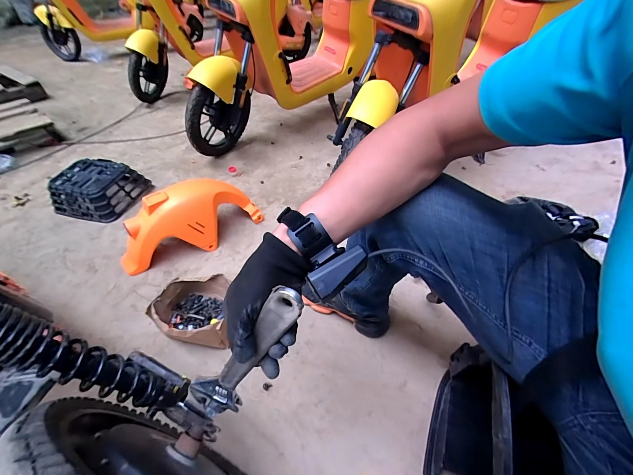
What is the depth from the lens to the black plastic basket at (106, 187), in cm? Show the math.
Edge pixels: (48, 181), (141, 196)
True size across the line of sight ≈ 37.6 cm
Size in pixels = √((141 − 48)² + (196 − 181)²) = 94 px
Focal length ≈ 280 px
Depth = focal length × true size / size in pixels = 280 × 37.6 / 94 = 112.0 cm
